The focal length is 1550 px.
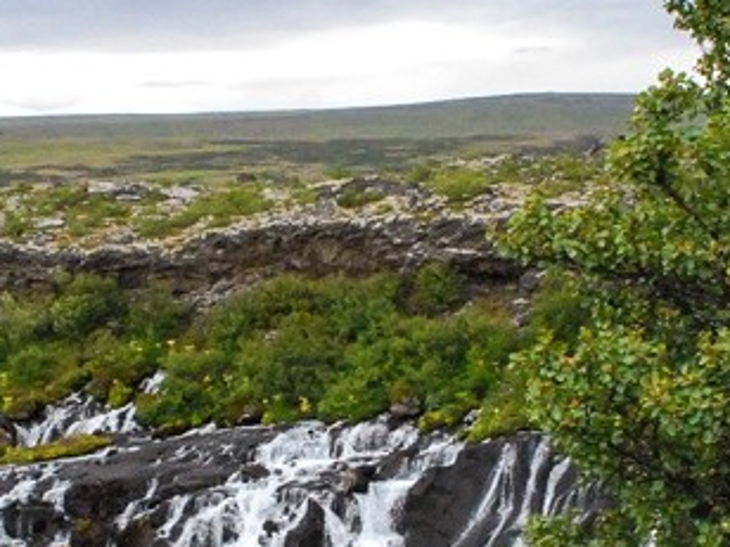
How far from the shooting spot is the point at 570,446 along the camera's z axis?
9.52 metres

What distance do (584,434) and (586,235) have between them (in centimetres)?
159

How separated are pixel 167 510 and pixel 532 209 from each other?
18.4 metres

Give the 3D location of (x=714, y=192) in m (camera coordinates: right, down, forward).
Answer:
(2.26, -0.52, 10.25)

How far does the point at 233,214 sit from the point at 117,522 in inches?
785

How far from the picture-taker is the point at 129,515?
2787 cm

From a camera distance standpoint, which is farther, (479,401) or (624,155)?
(479,401)

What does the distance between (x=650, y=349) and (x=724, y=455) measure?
0.87 meters

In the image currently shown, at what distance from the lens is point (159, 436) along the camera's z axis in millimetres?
32913

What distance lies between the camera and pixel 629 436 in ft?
31.2

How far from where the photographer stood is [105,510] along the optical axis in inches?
1109

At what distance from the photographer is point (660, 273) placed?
412 inches

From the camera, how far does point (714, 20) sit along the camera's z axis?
40.4ft

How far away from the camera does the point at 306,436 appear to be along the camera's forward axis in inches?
1198

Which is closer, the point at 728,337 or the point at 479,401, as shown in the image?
the point at 728,337

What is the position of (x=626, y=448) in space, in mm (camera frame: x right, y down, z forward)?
(1616, 1092, 9650)

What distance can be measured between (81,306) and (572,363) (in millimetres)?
31314

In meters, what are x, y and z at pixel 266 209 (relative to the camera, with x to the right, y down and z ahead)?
(-3.02, -1.93, 47.26)

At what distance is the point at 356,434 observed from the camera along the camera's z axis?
1178 inches

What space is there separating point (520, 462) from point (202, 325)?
13785 mm
